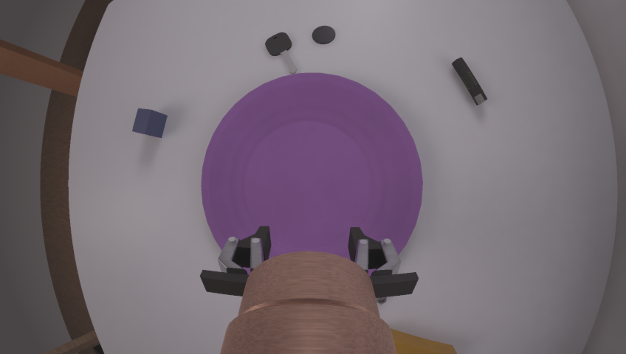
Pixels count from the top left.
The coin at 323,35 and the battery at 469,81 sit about 0.159 metres from each other.
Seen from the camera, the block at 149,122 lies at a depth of 0.228 metres.
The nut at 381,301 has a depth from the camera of 0.202 metres.
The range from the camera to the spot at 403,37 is 0.208 metres.
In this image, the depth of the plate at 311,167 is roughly 0.216 metres.
